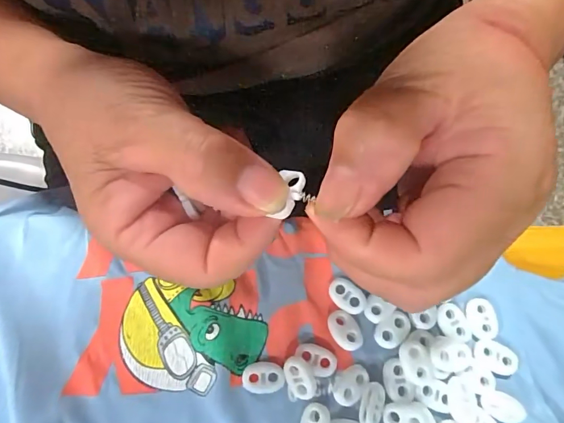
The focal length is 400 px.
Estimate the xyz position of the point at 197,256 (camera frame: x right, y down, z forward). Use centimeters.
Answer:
(-2.9, 1.5, 13.4)

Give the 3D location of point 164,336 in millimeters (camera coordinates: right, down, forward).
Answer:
(-65, 69, 216)

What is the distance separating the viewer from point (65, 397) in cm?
19.8

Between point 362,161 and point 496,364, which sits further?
point 496,364

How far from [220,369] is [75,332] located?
8.3 cm

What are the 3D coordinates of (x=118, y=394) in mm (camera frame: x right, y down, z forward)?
(-87, 97, 204)

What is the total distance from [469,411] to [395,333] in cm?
5.0

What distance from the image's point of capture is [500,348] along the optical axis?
0.226 metres

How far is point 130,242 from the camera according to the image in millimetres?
133

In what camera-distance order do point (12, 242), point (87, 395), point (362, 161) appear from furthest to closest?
point (12, 242), point (87, 395), point (362, 161)

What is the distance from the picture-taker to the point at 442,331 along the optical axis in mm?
229

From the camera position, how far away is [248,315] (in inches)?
8.68

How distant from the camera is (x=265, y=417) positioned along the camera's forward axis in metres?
0.207

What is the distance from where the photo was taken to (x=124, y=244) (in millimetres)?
134

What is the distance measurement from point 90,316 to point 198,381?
70 millimetres

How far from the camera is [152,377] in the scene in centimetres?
20.9

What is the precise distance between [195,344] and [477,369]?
5.94 inches

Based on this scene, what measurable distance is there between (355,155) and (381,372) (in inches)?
5.88

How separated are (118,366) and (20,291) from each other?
0.070m

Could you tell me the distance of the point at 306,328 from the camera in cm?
22.4

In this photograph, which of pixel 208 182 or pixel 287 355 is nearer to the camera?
pixel 208 182

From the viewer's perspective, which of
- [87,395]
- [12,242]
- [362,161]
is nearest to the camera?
[362,161]
